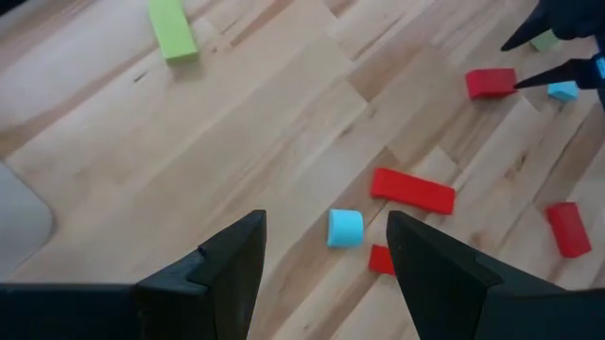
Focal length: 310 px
### If this image were projected onto a thin screen and watched from behind the screen, would the cube at pixel (563, 91) appear to the right or left of the red block at pixel (398, 187)?
left

### If paper is unrolled rightward across the image from beyond both, which of the cube at pixel (563, 91) or the red block at pixel (398, 187) vanishes under it first?
the red block

### From the camera's view, to sweep the red bar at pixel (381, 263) away from the gripper, do you sweep to the left?
no

### Someone meant to say 'the left one' of the yellow-green block at pixel (166, 13) and the red bar, as the camera sees them, but said 'the right one' by mistake. Which did they intend, the red bar or the yellow-green block at pixel (166, 13)?
the yellow-green block

### If the items were listed from top to bottom as they appear in the image, would the cube at pixel (563, 91) come after the red block at pixel (398, 187)?
no

